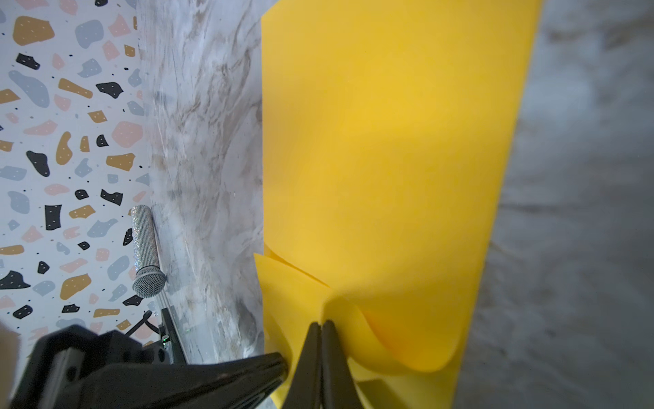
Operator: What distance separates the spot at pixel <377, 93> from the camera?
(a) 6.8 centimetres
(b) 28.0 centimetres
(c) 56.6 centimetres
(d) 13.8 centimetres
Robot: a
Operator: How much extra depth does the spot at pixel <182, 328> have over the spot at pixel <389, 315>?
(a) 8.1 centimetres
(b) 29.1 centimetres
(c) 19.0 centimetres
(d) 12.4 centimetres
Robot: b
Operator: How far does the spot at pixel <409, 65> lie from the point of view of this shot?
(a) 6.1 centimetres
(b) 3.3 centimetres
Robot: a
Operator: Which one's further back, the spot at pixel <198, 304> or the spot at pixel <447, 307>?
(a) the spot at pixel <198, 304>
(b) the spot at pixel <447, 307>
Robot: a
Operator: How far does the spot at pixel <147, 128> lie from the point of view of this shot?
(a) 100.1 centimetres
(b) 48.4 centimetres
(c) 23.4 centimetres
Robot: b
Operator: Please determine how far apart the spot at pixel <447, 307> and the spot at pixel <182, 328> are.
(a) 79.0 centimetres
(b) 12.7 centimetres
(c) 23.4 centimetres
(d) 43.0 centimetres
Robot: d
